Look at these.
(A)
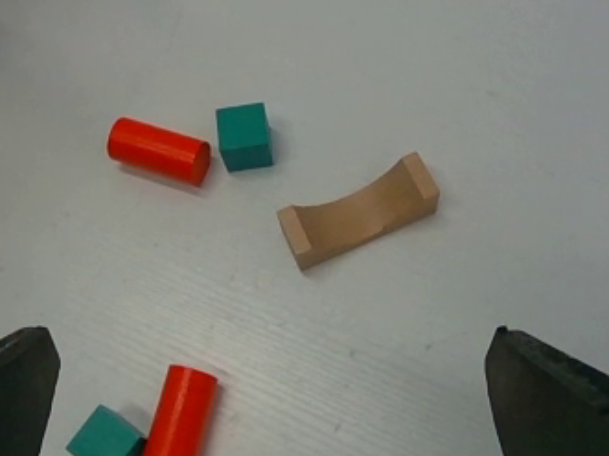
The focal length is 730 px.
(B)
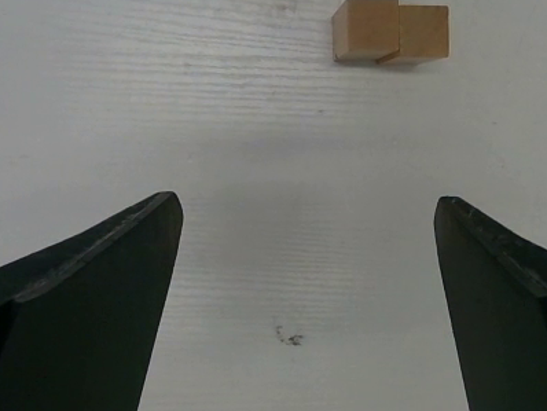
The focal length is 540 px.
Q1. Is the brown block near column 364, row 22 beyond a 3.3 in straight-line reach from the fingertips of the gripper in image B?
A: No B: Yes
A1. B

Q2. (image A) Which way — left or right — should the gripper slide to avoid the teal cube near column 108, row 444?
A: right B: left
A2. A

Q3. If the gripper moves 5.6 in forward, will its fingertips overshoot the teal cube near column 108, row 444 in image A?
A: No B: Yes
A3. B

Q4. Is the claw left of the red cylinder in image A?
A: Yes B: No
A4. B

